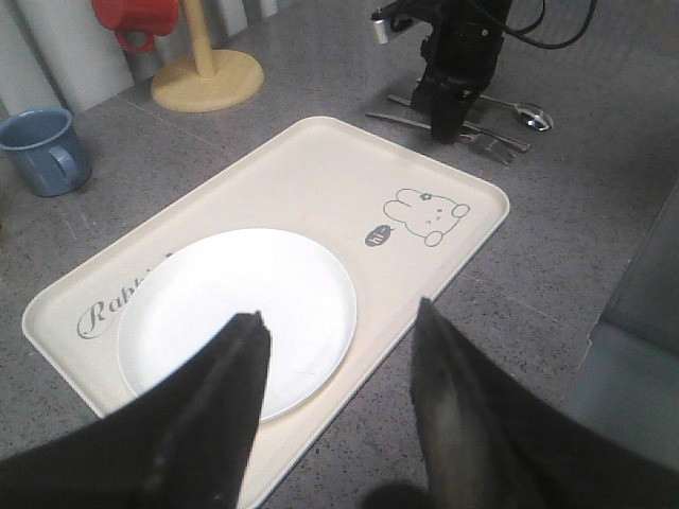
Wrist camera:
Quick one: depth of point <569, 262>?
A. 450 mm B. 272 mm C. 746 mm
A. 450 mm
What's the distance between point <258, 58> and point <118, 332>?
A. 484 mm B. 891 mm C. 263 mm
A. 484 mm
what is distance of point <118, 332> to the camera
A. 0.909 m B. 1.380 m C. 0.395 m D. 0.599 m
C. 0.395 m
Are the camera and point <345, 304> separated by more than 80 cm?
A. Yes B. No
B. No
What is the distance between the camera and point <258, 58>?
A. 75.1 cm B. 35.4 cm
A. 75.1 cm
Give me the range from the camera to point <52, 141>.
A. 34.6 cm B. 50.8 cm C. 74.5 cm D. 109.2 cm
B. 50.8 cm
